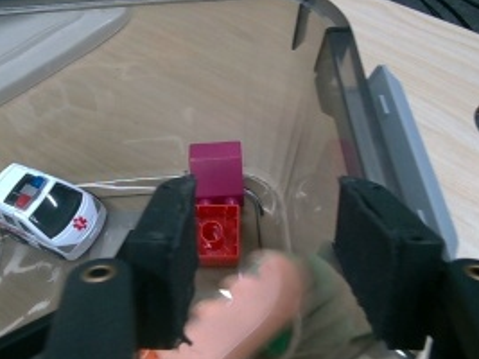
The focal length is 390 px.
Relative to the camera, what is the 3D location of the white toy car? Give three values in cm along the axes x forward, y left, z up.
(22.0, 10.7, -1.6)
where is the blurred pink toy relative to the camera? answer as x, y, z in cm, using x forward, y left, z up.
(21.0, -0.9, -7.0)
